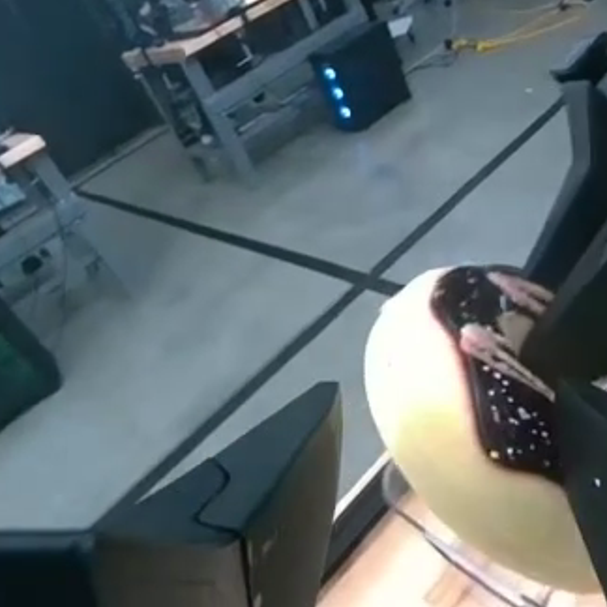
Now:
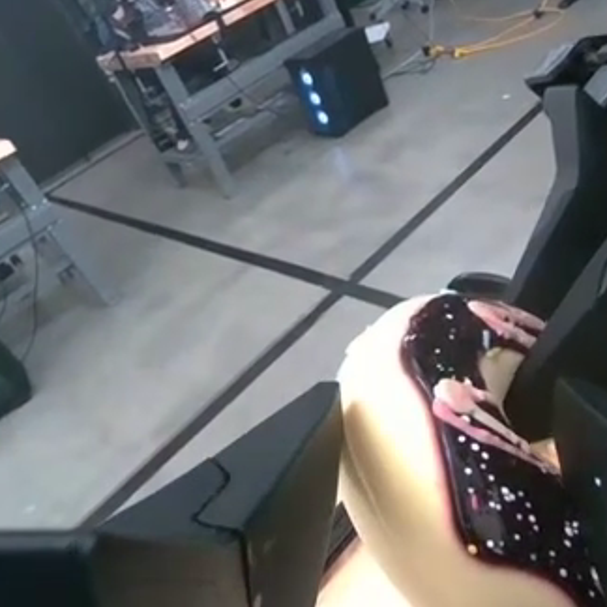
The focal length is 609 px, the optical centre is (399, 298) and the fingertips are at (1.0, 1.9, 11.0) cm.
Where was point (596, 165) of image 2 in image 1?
[604, 155]
